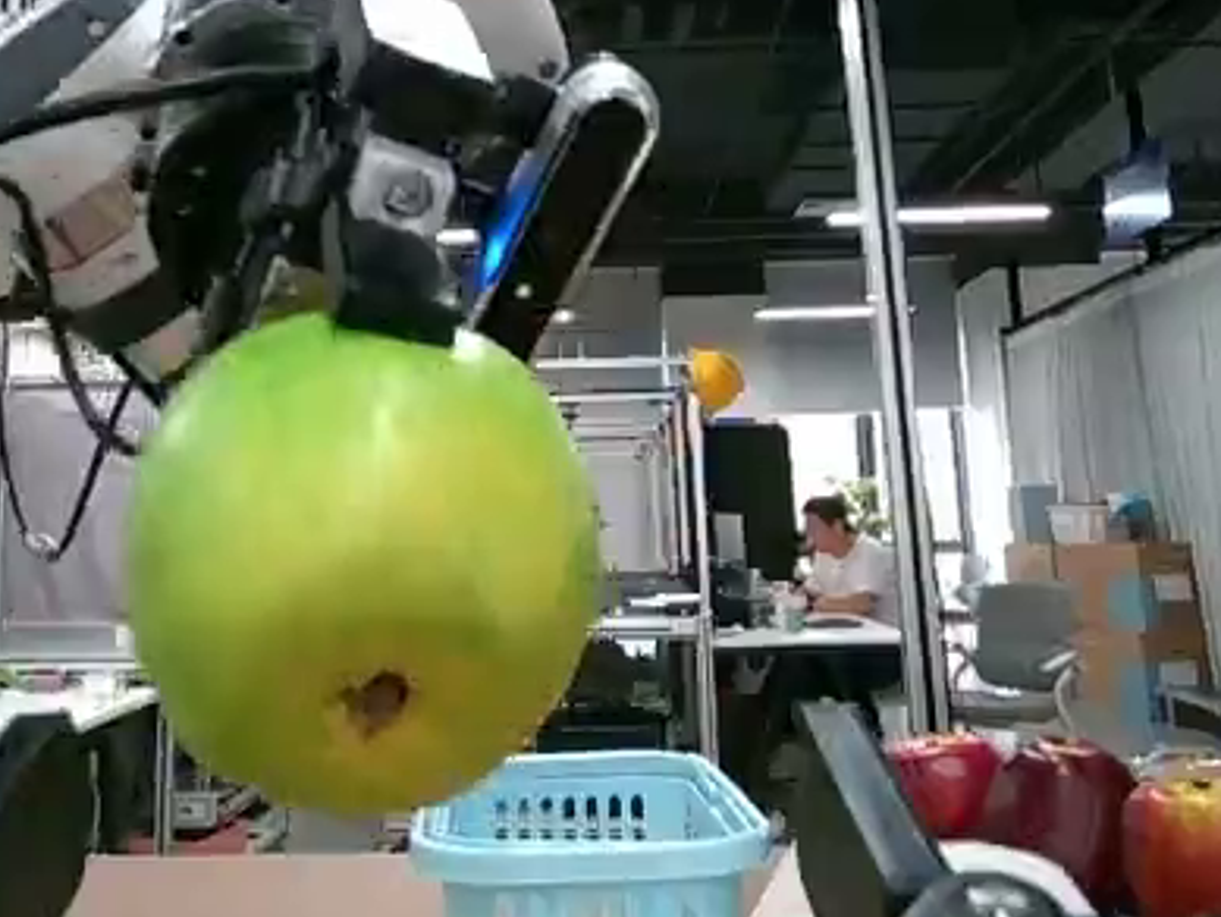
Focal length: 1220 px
To get rid of the apple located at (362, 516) with a single half-width crop, which side should I cut away, left or right?
=> left
Looking at this photo directly, which side of the picture is the apple on, left or right?
=> left
